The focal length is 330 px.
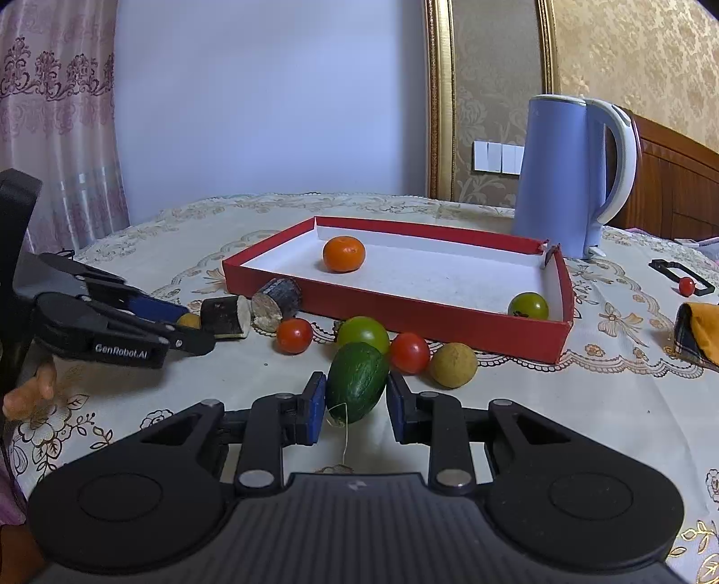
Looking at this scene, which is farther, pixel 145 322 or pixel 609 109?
pixel 609 109

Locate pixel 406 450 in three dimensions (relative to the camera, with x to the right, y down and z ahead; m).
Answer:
(0.027, 0.079, 0.162)

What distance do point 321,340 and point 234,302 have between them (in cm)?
7.4

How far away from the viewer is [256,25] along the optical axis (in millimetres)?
823

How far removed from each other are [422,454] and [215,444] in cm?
11.9

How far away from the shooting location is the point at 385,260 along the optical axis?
39.0cm

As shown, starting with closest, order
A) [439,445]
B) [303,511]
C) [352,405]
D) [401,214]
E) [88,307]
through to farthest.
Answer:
1. [303,511]
2. [439,445]
3. [352,405]
4. [88,307]
5. [401,214]

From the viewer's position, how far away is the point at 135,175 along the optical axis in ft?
3.616

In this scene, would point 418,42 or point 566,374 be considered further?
point 418,42

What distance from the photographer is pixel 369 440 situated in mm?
169

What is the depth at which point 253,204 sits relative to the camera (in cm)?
69.6

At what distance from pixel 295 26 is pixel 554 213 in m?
1.004

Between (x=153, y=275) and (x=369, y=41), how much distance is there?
0.949 meters

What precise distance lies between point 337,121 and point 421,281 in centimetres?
84.4

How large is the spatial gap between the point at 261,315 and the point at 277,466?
0.220 m

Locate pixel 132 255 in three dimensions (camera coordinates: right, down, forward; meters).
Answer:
(-0.376, -0.074, 0.477)

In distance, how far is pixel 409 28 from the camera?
79.2cm

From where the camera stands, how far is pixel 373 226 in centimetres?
43.4

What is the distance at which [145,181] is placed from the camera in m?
1.111

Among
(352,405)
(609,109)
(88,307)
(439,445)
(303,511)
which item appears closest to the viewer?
(303,511)

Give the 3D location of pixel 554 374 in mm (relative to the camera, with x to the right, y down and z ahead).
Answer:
(141, 53, 205)

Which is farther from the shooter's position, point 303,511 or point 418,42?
point 418,42

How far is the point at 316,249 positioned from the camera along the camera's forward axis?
0.431 m
